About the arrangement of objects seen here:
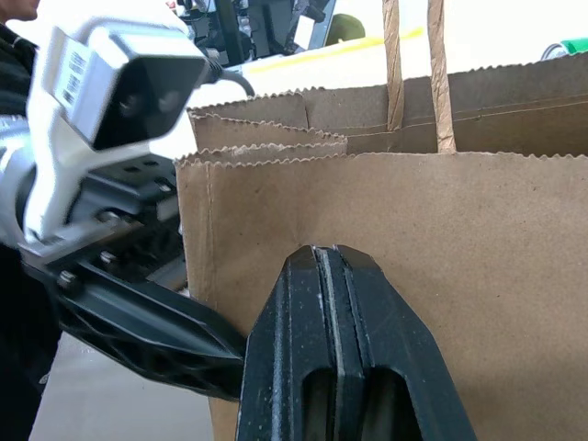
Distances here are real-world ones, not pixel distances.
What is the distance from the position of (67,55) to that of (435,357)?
0.396 feet

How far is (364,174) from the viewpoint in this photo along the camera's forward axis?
0.320 ft

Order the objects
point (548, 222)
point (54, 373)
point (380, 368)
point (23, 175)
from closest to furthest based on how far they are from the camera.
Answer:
1. point (380, 368)
2. point (548, 222)
3. point (23, 175)
4. point (54, 373)

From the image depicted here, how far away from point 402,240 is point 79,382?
23.7 centimetres

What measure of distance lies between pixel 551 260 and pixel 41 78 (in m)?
0.153

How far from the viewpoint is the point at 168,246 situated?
0.456 ft

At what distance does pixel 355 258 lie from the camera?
3.51 inches

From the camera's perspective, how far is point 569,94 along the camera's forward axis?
16.9cm

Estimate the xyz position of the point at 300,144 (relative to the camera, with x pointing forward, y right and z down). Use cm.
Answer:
(12.2, 0.4, -2.6)

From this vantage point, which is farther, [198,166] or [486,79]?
[486,79]

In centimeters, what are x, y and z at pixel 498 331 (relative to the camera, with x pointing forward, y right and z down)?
(9.3, 5.4, 2.8)

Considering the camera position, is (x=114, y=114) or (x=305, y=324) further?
(x=114, y=114)

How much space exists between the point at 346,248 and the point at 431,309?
0.028m

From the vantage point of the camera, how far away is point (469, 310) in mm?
94

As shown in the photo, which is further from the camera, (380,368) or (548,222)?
(548,222)

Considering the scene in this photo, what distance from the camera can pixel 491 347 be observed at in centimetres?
9.3

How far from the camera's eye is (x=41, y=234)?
12.5cm

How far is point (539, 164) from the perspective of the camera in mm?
86

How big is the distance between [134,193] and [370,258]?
8.7cm

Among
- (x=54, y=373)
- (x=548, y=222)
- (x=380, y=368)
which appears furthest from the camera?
(x=54, y=373)

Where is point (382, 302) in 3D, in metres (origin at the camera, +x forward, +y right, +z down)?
(0.069, 0.018, 0.016)

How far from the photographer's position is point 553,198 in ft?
0.285
